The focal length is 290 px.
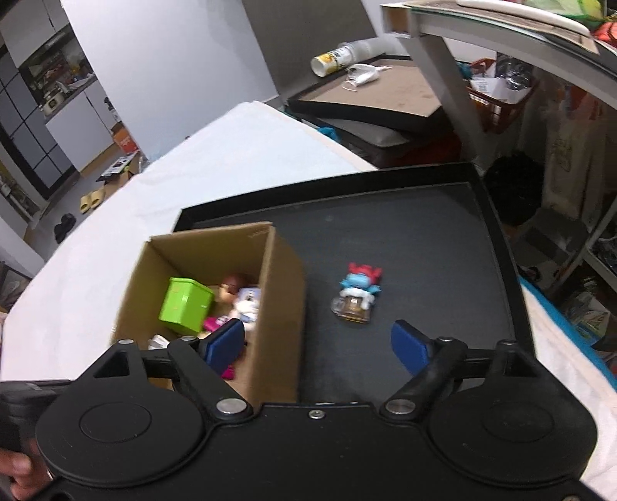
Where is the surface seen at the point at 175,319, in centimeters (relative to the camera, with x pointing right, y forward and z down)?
(-14.0, 25.3, 6.3)

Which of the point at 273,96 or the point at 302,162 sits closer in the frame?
the point at 302,162

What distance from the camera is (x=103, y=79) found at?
0.940 m

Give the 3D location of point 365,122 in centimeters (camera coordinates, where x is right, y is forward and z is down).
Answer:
(9.0, 50.0, -25.1)

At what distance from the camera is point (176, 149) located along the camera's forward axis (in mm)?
616

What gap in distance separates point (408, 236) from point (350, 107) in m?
0.318

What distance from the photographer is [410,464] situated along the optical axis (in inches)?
1.55

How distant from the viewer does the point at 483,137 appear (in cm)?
45.9

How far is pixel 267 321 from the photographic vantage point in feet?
0.648

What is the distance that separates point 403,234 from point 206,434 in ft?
0.980

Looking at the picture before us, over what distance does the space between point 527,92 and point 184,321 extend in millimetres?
659

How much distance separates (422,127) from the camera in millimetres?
421

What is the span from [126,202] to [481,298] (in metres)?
0.686

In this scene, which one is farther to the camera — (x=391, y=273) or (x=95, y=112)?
(x=95, y=112)

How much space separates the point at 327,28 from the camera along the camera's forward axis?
0.667 m

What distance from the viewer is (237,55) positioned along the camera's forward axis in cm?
127.4

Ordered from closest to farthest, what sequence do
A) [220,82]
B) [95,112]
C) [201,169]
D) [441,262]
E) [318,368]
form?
[318,368]
[441,262]
[201,169]
[220,82]
[95,112]

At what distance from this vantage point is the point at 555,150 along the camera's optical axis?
382 millimetres

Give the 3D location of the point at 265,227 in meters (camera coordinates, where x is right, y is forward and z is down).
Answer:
(-0.045, 0.240, -0.023)

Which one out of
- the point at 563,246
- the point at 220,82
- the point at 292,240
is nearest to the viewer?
the point at 292,240

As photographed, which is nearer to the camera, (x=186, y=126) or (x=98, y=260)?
(x=98, y=260)

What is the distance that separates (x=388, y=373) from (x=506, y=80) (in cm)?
59.2

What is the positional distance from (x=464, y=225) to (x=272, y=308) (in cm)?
23.4
